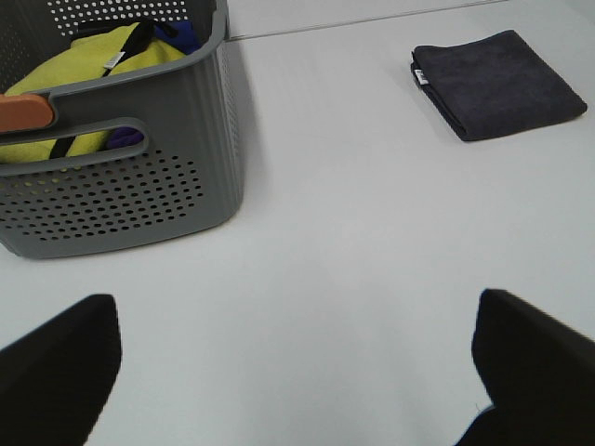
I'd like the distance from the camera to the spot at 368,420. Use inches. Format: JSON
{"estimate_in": 12.9}
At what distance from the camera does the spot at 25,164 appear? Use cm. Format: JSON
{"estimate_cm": 33.0}
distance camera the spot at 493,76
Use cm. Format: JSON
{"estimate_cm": 53.9}
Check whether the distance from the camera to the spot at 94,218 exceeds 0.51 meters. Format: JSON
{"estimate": false}
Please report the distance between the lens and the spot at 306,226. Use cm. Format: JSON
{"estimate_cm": 44.0}
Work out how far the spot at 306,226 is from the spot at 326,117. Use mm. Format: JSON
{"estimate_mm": 162}
